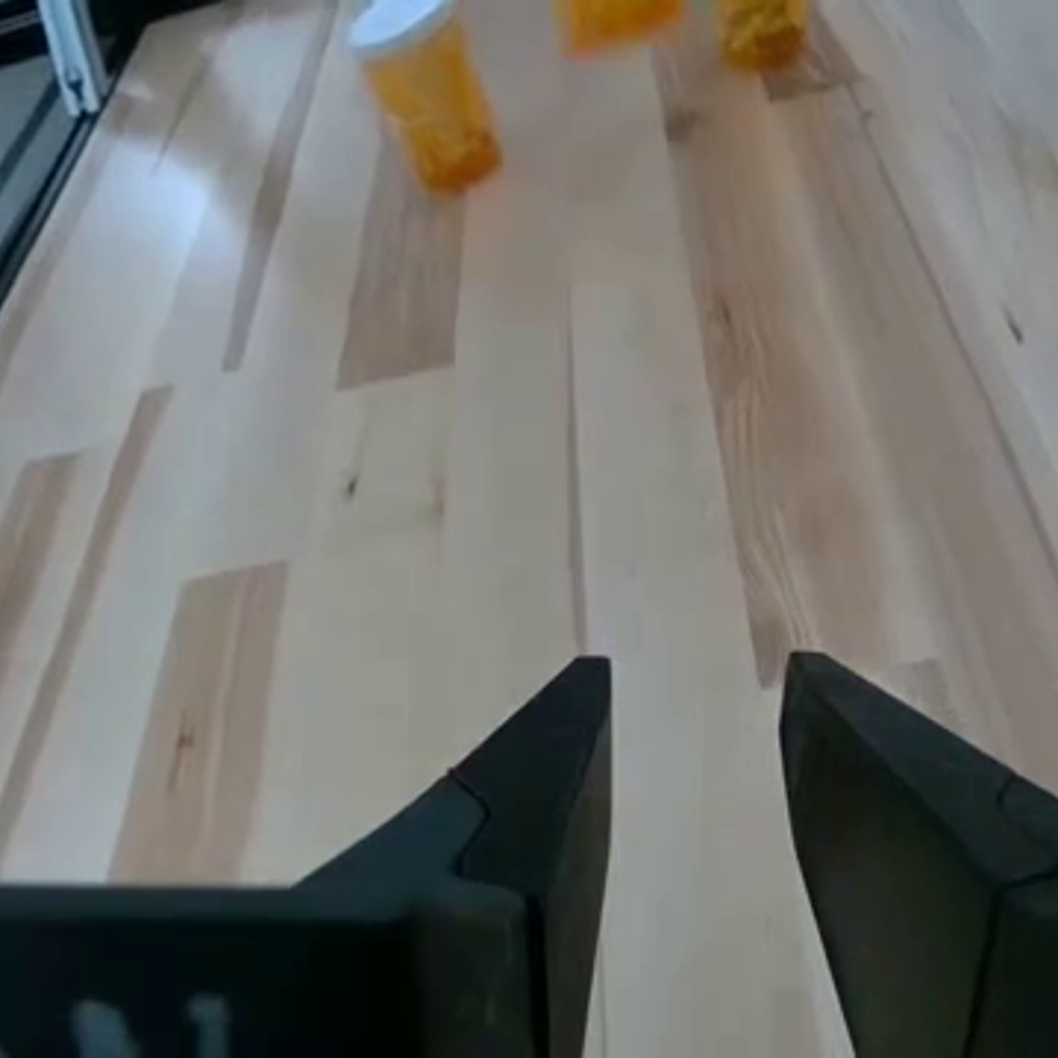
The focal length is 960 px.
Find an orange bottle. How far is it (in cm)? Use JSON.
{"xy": [462, 142], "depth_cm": 39.8}
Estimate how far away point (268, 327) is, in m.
0.385
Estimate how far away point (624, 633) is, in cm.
25.7
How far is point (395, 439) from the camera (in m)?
0.327
